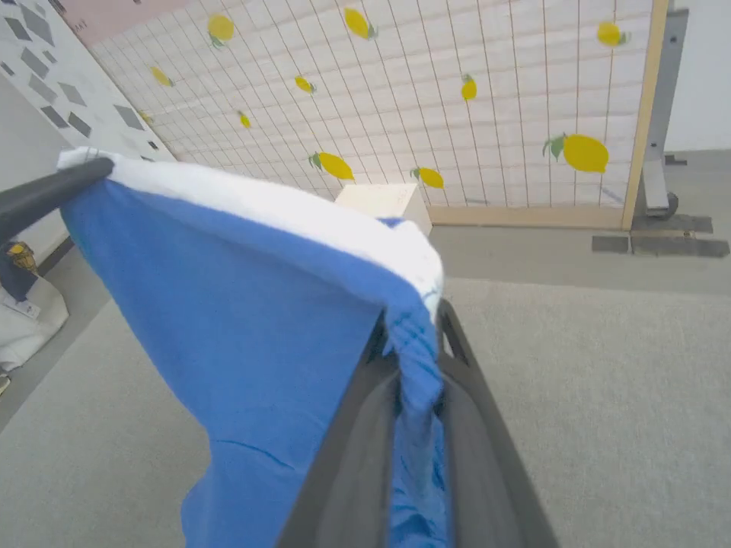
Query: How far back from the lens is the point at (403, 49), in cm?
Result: 67.6 centimetres
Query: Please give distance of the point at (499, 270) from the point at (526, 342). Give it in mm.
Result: 520 millimetres
